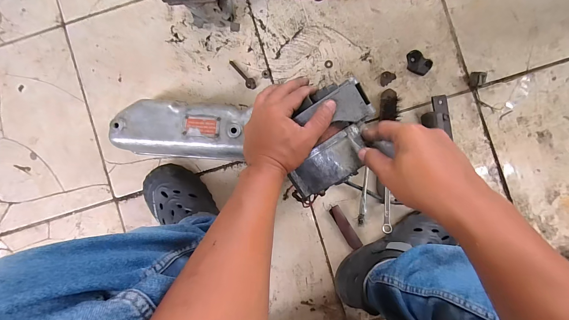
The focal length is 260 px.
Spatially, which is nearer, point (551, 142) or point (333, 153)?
point (333, 153)

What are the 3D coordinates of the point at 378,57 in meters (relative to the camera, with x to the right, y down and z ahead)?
(0.202, -0.221, 0.557)

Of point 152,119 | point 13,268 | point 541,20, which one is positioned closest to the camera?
point 13,268

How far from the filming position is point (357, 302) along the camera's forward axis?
485 millimetres

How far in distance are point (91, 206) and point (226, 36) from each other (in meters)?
0.477

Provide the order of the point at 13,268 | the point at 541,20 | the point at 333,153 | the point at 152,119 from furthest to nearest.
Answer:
the point at 541,20 > the point at 152,119 > the point at 333,153 > the point at 13,268

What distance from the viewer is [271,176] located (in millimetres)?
296

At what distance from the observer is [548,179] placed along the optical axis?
0.548 meters

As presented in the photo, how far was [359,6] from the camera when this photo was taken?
556 millimetres

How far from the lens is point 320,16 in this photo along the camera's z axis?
557 millimetres

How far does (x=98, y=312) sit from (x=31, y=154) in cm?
60.8

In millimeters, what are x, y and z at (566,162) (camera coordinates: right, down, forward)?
(597, 6, 548)

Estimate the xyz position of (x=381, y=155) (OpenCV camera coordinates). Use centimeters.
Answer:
(10.7, -0.5, 28.7)

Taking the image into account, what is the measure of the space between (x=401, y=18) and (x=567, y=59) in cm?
35.8

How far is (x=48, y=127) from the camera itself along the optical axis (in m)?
0.573

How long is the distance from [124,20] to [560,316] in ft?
2.507

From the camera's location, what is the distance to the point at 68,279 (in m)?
0.185

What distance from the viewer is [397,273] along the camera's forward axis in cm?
40.5

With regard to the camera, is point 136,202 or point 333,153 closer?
point 333,153

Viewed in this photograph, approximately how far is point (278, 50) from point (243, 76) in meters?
0.094

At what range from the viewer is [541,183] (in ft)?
1.796

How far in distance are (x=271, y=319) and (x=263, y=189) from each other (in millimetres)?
413

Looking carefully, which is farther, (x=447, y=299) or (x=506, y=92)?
(x=506, y=92)
